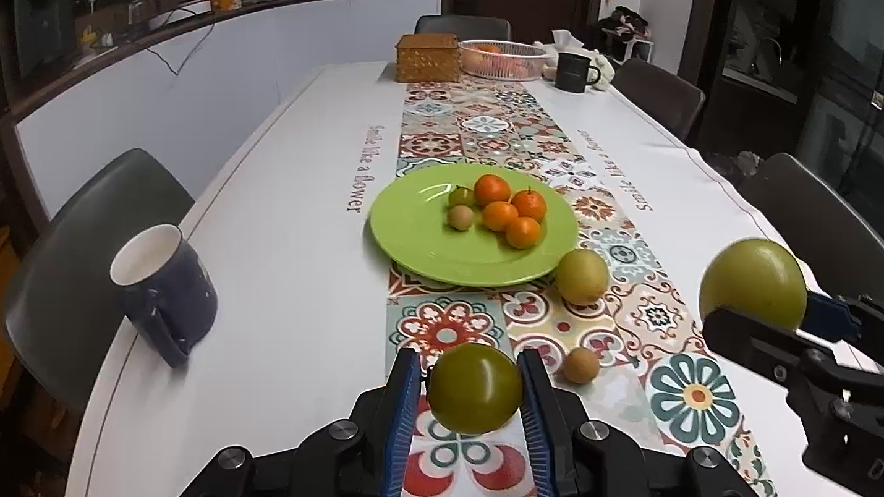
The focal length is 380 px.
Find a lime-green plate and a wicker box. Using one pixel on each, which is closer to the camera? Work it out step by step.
Lime-green plate: at (408, 226), depth ≈ 39.5 cm
Wicker box: at (426, 56), depth ≈ 82.6 cm
Depths: 39.5 < 82.6
Closer to the camera: lime-green plate
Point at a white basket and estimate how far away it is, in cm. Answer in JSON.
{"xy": [518, 62], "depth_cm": 88.9}
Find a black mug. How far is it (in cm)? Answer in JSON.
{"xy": [168, 296], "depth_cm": 23.0}
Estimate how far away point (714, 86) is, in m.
1.567
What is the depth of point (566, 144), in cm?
61.4
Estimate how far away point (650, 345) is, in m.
0.305
